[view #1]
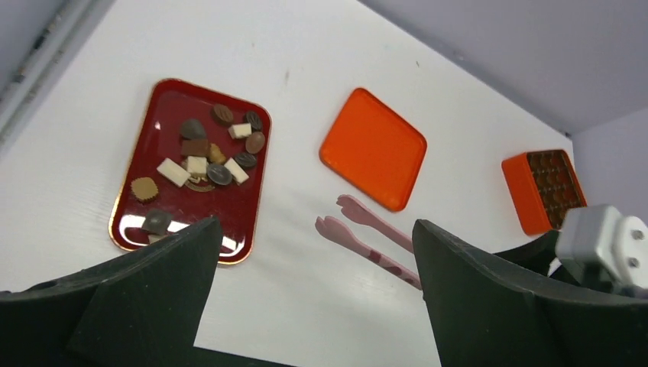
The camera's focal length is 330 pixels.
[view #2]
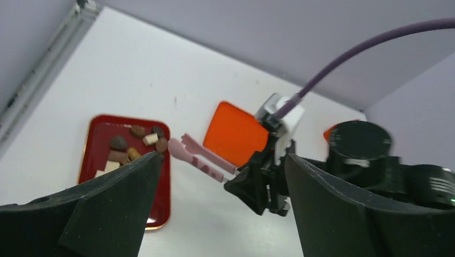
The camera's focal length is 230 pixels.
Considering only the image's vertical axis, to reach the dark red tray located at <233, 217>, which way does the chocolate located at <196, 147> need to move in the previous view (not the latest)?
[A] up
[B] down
B

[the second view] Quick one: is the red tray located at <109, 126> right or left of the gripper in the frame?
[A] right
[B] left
B

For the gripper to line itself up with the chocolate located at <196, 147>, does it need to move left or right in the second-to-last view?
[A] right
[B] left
B

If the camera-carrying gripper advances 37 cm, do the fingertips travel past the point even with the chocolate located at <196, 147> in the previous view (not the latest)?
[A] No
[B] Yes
B

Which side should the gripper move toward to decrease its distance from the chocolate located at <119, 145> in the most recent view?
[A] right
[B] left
B

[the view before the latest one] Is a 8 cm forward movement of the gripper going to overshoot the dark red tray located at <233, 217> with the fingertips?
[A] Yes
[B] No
B

